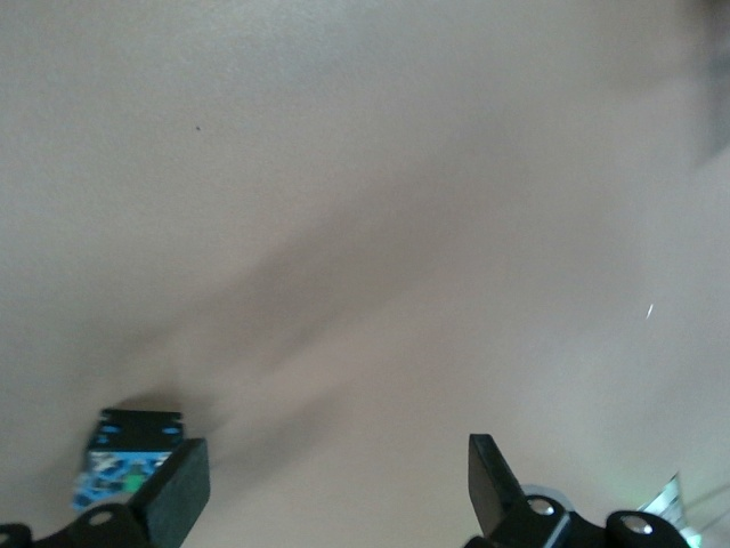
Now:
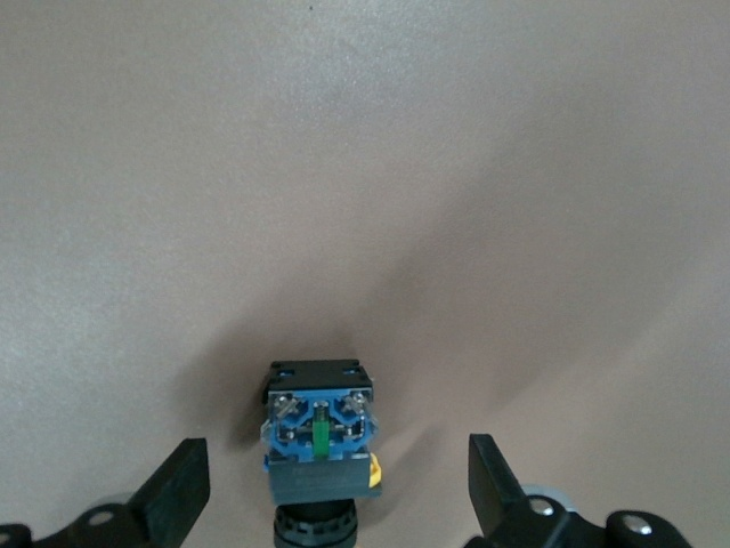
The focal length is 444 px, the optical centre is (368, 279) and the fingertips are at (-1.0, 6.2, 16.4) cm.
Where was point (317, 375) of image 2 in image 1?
[138, 432]
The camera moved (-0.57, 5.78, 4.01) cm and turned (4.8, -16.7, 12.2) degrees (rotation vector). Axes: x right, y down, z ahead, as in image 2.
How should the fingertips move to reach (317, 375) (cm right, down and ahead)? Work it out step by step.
Match in image 1: (138, 432)
Lens distortion: small
Without the rotation = (138, 432) rotated by (-4.8, 16.7, -12.2) degrees = (316, 489)
Shift in y = 489 - 375 = 114 px
Pixels from centre = 489 - 279 = 210 px
Depth = (focal length * move down - pixels from centre * move ahead) / shift = (444 * 5.78 - 210 * 4.01) / 114 = (2566.32 - 842.1) / 114 = 1724.22 / 114 = 15.1 cm
Right of the camera = (x - centre x) * depth / focal length = (317 - 368) * 15.1 / 444 = -1.7 cm
Down from the camera = (y - centre y) * depth / focal length = (375 - 279) * 15.1 / 444 = 3.3 cm
Offset = (right, down, depth) - fingertips = (-1.7, 3.3, 15.1) - (-1.0, 6.2, 16.4) = (-0.7, -2.9, -1.3) cm
Between the fingers? no
